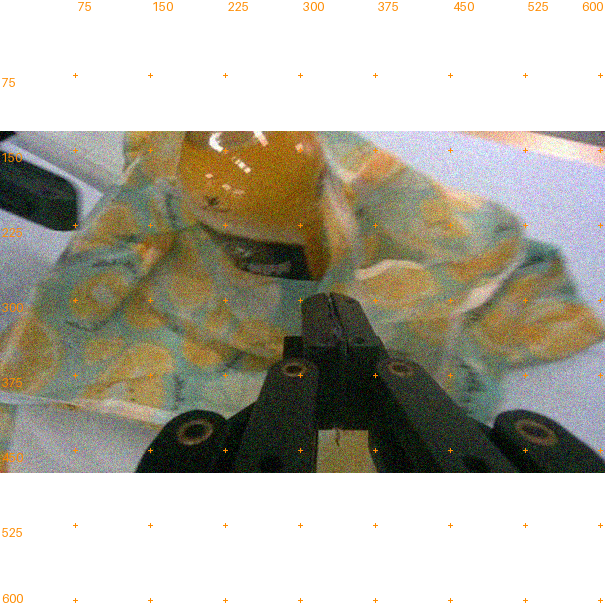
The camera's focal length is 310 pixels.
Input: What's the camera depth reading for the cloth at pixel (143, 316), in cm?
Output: It's roughly 21.2cm from the lens.
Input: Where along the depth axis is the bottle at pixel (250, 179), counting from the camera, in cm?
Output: Estimated at 10.8cm.
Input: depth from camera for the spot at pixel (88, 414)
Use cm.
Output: Maybe 20.6cm.
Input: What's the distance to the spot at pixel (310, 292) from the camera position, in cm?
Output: It's roughly 15.8cm from the lens.
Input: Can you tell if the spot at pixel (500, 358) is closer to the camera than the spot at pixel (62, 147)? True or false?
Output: true
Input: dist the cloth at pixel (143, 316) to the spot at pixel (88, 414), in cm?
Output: Somewhere around 7.4cm.
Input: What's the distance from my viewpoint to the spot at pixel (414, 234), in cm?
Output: Maybe 18.4cm.
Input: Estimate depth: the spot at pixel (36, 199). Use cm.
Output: Close to 16.3cm.
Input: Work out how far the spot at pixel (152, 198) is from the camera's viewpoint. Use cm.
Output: I'd say 19.3cm.
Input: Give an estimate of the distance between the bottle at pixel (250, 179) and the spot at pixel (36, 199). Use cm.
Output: Straight line: 13.5cm.
